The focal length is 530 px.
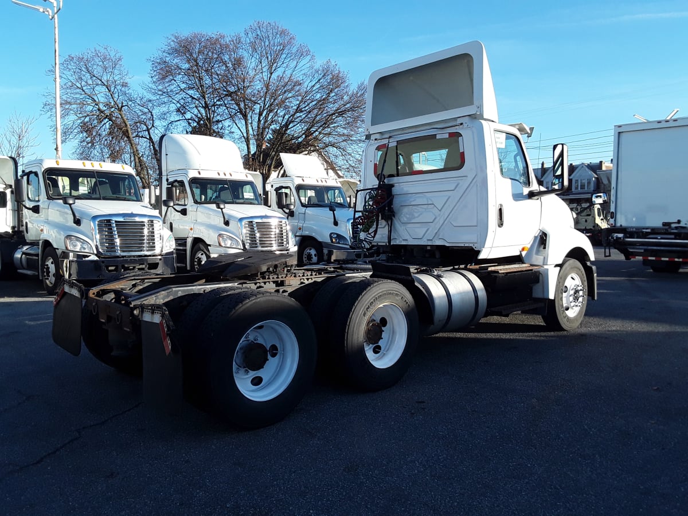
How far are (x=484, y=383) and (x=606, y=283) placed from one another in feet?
29.7

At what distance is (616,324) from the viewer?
25.5 ft

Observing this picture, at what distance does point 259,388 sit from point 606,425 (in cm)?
274

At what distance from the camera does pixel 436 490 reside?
3.19 metres

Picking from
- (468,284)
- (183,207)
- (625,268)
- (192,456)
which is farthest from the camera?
(625,268)

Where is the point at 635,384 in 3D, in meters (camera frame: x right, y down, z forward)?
(2.81, 1.22, 5.07)

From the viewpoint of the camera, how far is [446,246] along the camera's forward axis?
6582 mm

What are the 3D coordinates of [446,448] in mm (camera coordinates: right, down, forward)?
(729, 1359, 3748)

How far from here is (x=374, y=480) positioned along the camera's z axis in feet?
10.9

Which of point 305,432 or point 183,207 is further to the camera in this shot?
point 183,207

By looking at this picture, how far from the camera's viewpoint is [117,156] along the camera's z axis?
2978cm

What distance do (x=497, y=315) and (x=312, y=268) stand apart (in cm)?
251

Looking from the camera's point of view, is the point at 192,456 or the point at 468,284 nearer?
the point at 192,456

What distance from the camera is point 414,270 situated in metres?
5.91

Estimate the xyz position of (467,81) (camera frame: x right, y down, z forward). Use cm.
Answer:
(150, -215, 640)

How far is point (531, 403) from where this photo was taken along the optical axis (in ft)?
15.1

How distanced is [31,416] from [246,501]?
2389mm

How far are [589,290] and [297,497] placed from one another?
6125mm

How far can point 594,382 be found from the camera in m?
5.14

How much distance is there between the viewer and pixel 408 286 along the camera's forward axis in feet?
18.1

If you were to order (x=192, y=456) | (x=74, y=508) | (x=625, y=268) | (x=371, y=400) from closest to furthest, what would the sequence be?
(x=74, y=508) → (x=192, y=456) → (x=371, y=400) → (x=625, y=268)

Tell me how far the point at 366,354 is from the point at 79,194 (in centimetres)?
894

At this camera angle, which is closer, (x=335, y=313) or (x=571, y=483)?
(x=571, y=483)
